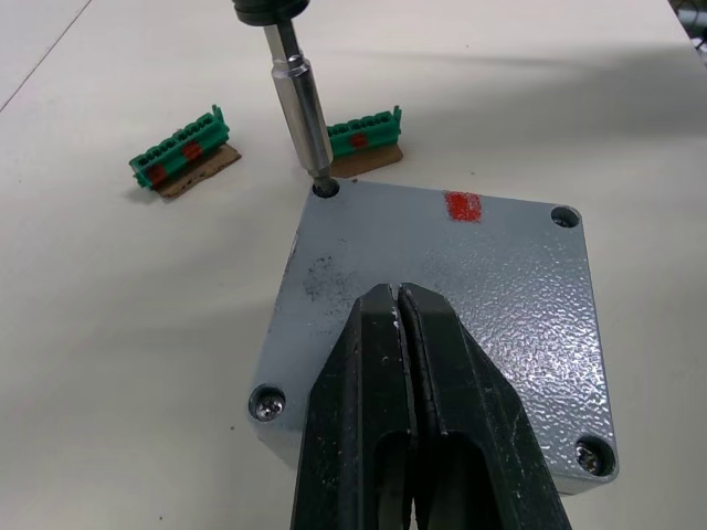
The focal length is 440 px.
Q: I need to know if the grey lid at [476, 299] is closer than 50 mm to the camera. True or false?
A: False
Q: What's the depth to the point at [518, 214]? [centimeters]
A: 11.6 cm
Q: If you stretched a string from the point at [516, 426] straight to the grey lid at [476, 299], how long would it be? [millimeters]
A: 42 mm
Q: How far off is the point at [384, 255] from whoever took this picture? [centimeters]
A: 10.9 cm
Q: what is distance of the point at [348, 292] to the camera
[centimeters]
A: 10.3 cm
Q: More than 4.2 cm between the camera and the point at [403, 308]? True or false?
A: True
